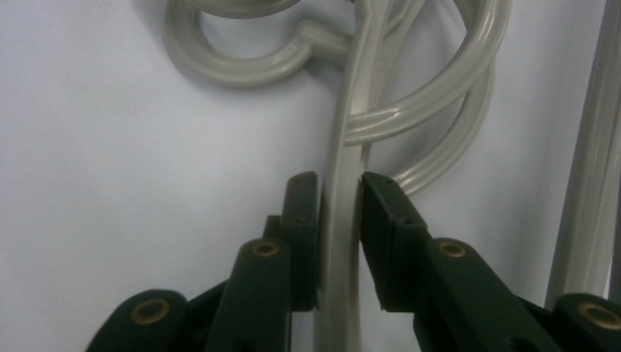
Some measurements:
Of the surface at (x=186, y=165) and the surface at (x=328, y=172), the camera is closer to the surface at (x=328, y=172).
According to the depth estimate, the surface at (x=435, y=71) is 144 mm from the camera.
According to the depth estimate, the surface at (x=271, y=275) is 60 mm from the camera.
